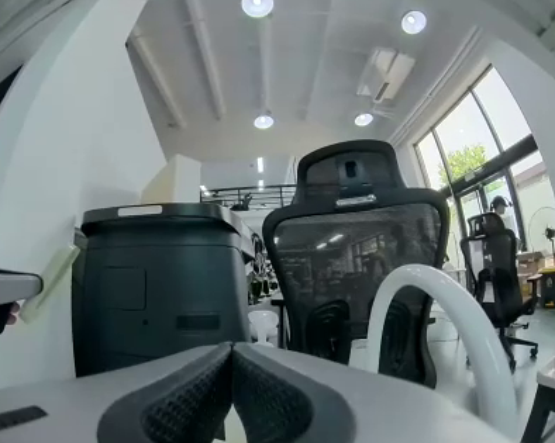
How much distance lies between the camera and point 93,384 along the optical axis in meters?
0.047

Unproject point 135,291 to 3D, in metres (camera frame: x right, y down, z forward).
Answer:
(-0.385, 0.195, 0.484)

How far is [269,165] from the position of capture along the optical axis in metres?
7.702

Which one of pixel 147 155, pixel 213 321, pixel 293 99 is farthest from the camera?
pixel 293 99

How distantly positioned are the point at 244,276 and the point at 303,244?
8.25 inches

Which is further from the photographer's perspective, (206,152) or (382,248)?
(206,152)

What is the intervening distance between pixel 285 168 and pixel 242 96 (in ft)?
9.277

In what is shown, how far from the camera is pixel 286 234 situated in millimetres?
614

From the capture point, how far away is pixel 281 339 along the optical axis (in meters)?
0.837

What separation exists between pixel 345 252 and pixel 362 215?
108mm

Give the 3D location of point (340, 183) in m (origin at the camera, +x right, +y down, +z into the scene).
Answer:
(0.163, -0.098, 0.555)

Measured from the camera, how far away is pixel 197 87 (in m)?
5.423

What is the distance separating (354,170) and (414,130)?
22.434 ft

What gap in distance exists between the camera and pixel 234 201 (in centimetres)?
662.5

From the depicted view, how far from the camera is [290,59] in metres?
4.893

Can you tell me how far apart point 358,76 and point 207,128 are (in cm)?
489.0

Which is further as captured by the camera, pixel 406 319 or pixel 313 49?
pixel 313 49

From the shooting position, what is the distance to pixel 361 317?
1.936 ft

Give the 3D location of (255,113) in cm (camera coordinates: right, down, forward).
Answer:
(-62.0, -360.8, 671.2)

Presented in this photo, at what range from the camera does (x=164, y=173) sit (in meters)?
1.841

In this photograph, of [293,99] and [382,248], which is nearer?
[382,248]

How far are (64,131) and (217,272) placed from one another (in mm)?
612

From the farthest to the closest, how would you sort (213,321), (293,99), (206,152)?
(206,152) → (293,99) → (213,321)
